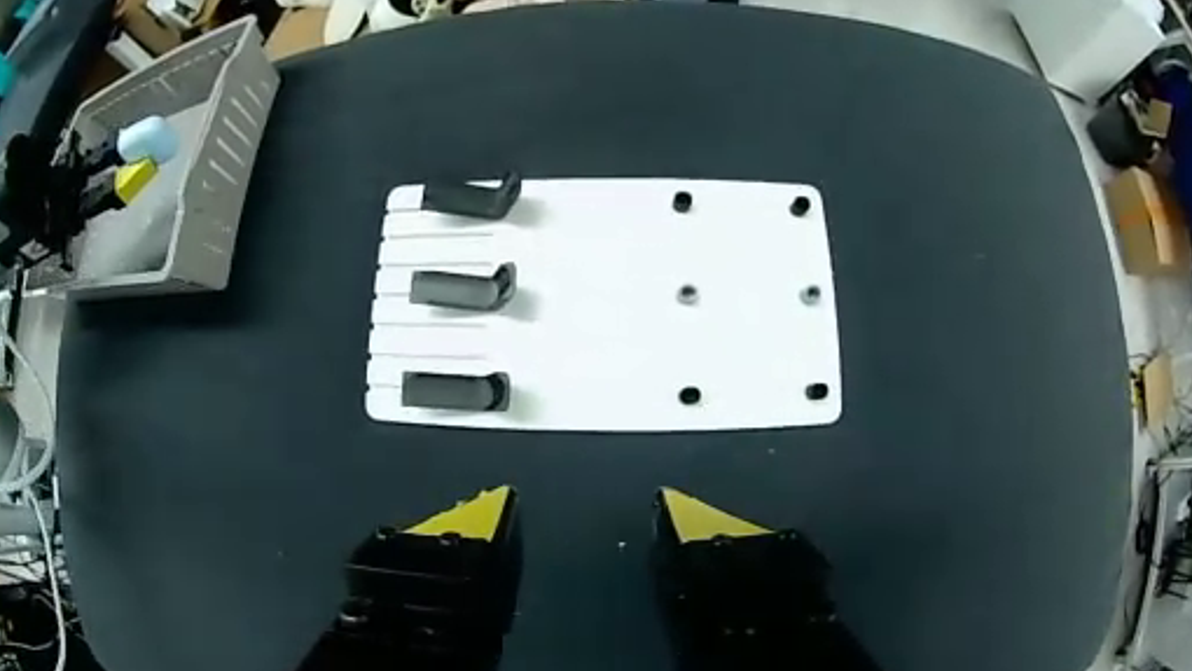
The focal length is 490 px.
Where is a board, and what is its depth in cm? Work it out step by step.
Pixel: (601, 305)
Endpoints: (604, 178), (604, 431)
Size in pixels = 431 - 178 = 253 px
Real size ~ 16.0 cm
Distance = focal length * real size / size in pixels = 490 * 16.0 / 253 = 31.0 cm
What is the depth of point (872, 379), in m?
0.28
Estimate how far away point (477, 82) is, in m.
0.35
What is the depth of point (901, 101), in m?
0.33
